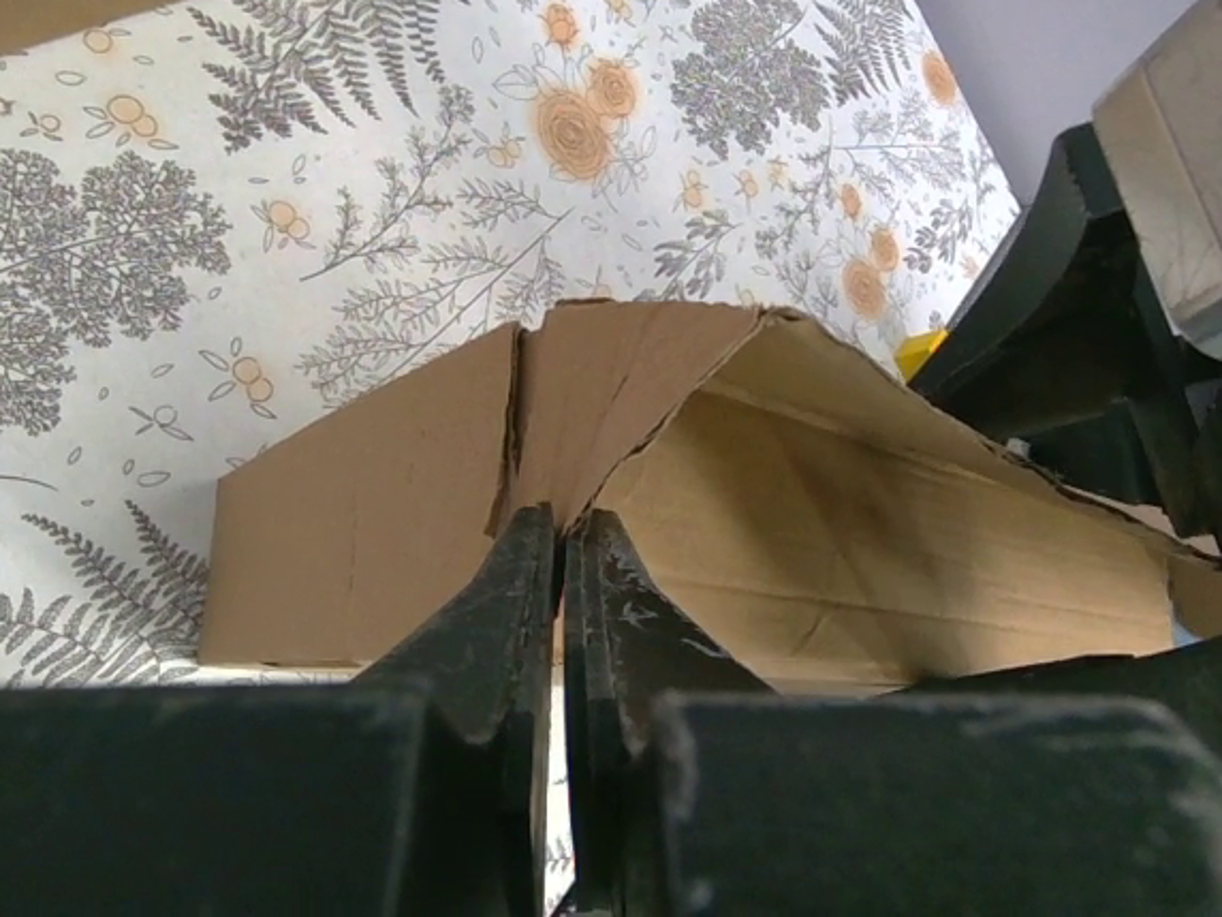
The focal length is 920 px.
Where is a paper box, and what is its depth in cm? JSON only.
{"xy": [862, 544], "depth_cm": 19.2}
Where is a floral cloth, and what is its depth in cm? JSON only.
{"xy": [56, 263], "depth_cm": 28.6}
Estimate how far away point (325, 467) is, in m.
0.223
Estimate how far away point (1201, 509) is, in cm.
18.3
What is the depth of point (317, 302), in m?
0.337
